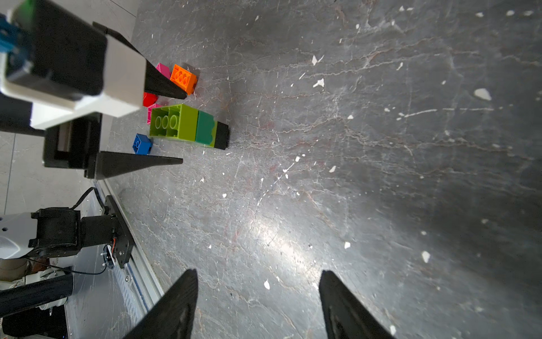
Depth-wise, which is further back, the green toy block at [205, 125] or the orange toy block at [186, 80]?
orange toy block
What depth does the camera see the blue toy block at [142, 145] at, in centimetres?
38.0
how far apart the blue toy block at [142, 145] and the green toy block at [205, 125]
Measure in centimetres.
24.1
